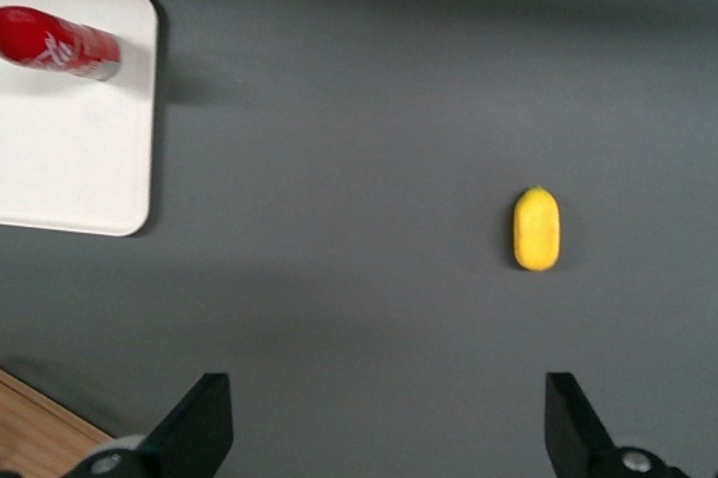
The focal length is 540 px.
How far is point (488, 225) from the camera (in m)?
0.593
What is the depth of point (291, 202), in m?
0.591
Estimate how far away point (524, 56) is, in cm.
57.4
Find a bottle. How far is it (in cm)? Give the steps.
Position in the image: (31, 39)
Edge pixels: (36, 67), (47, 14)
Span in pixels = √((47 - 36)² + (67 - 14)²) = 54 px
Real span ≈ 4.8 cm
Distance from the camera = focal length × real span / span in pixels = 540 × 4.8 / 54 = 48.0 cm
